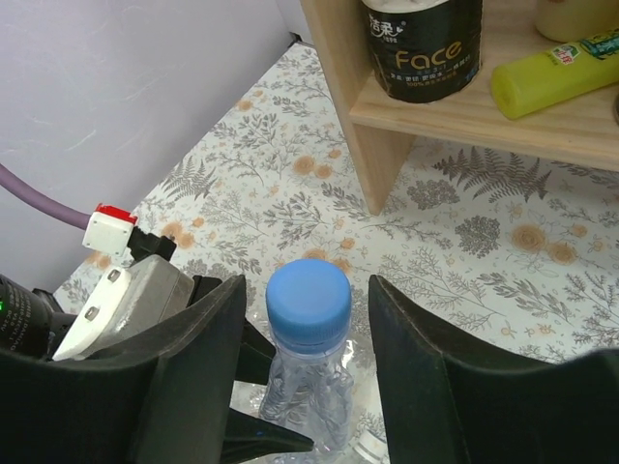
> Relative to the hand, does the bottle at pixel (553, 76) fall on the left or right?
right
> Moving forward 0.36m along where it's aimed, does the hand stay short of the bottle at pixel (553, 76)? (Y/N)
N
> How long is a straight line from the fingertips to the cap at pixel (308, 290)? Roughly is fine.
0.01m
